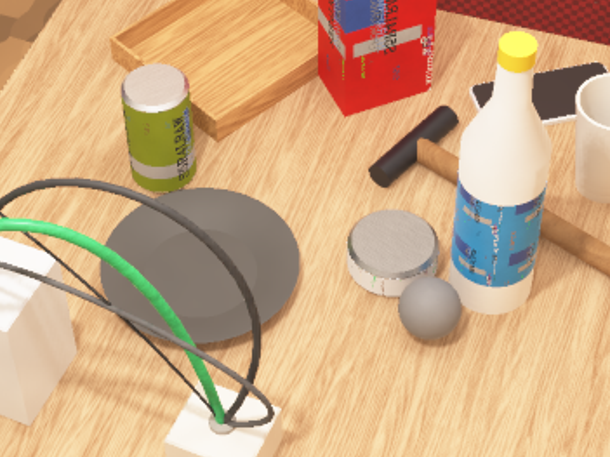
A straight line from the hammer near <553, 225> to the ball near <430, 308> would be 0.17 m long.
A straight line from the tray near <230, 44> to the spot at pixel <555, 117> would be 0.36 m long.
A straight line from the cup near <607, 148> to the spot at pixel <595, 195> would be 0.08 m long.
A straight line from the spot at pixel <171, 315> to the spot at pixel <341, 56> would be 0.44 m long.
